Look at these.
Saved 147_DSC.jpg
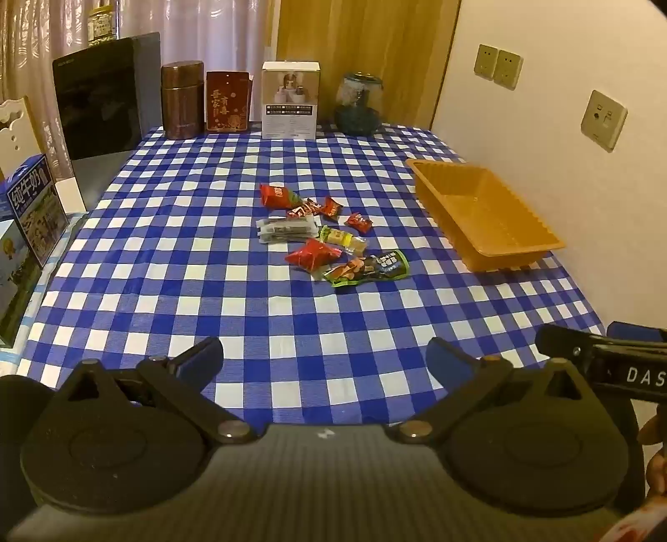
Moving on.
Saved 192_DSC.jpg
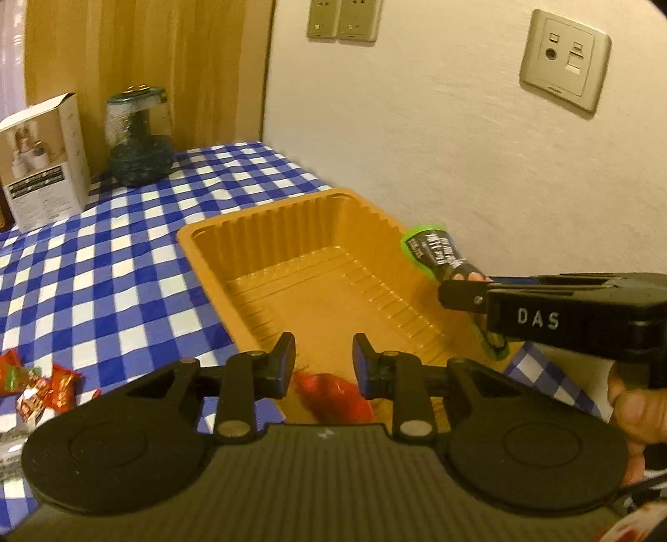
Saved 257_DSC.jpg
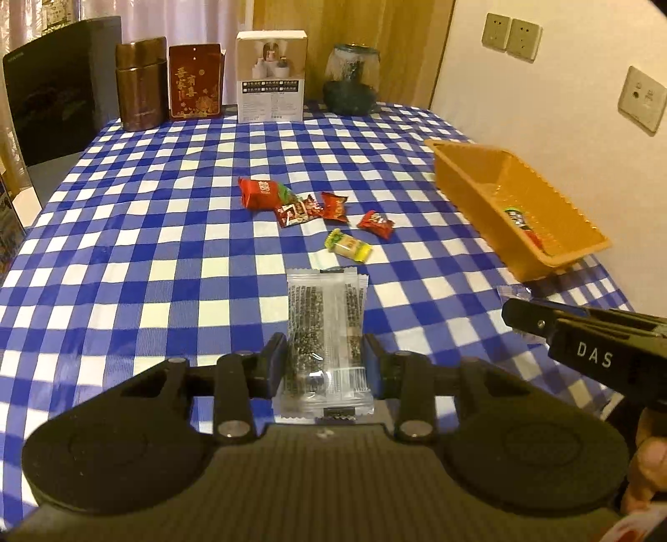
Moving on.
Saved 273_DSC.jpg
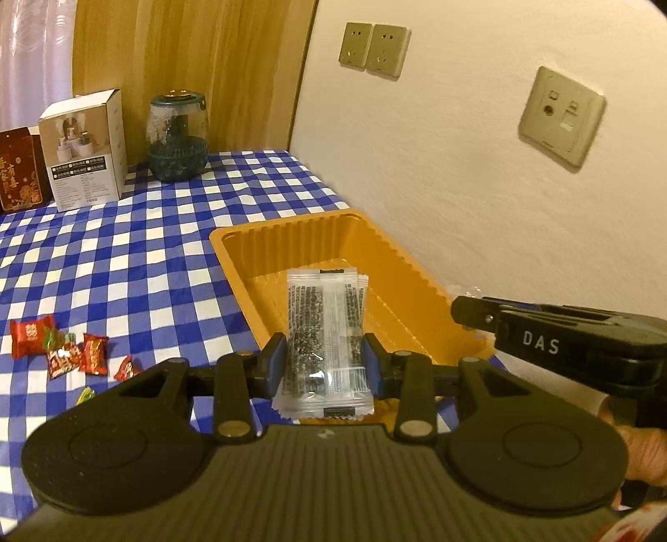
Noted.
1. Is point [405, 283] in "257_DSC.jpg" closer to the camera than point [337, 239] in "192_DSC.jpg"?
Yes.
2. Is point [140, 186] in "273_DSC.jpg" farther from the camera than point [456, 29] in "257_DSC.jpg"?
No.
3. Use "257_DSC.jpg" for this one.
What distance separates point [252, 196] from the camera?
352 mm.
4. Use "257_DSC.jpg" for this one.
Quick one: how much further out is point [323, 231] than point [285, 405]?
221 mm.
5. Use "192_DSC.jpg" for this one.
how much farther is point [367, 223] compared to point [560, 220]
113 mm.
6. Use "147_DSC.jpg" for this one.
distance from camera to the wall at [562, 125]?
435 mm.
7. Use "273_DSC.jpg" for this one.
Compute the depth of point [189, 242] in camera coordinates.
415 mm.
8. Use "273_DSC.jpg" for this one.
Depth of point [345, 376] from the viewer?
138 mm.
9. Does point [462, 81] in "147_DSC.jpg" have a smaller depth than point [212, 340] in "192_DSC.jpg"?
No.
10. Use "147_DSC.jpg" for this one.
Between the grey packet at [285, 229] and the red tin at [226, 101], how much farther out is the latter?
226 mm.
